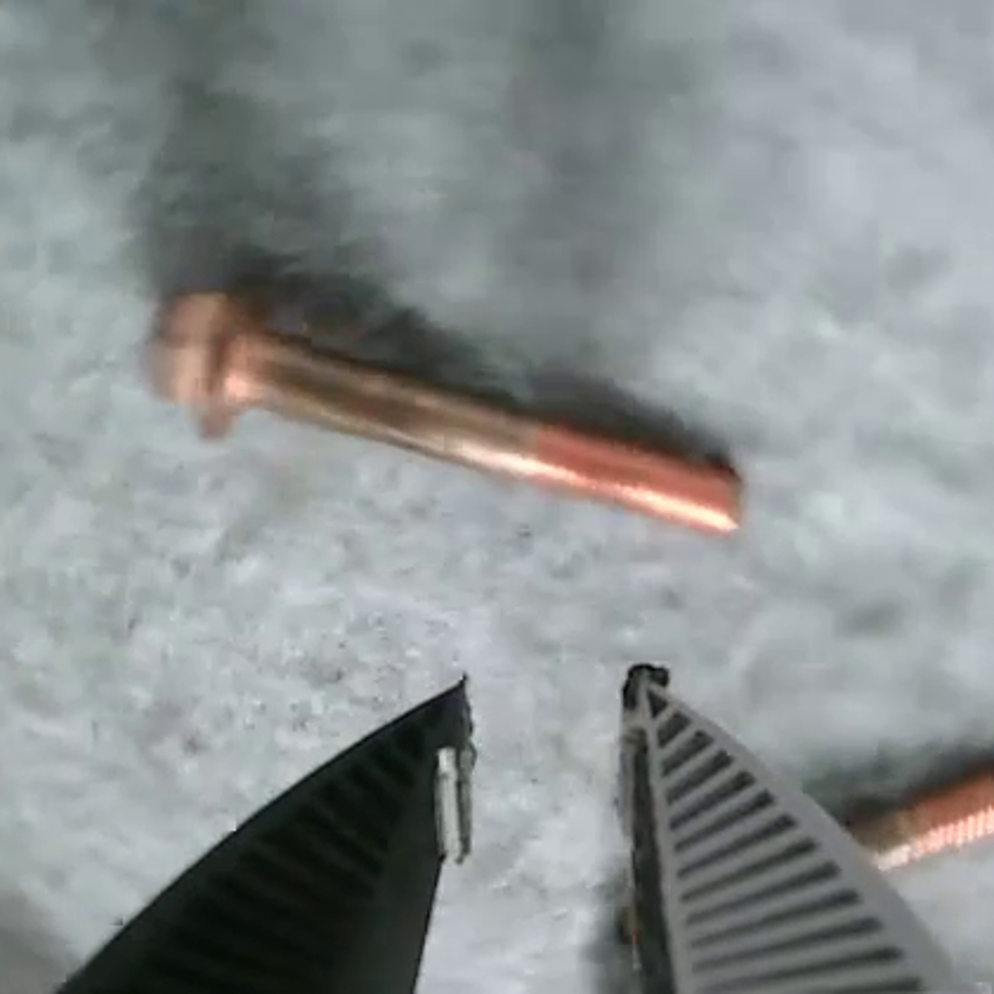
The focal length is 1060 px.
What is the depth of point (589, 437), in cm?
13.9
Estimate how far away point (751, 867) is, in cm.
9.1
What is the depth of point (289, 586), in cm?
16.0
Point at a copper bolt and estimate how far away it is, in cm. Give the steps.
Pixel: (220, 364)
Edge pixels: (155, 344), (670, 521)
Size in pixels = sqrt((670 - 155)^2 + (521 - 344)^2) = 545 px
Real size ≈ 7.2 cm
Distance = focal length * real size / size in pixels = 1060 * 7.2 / 545 = 14.0 cm
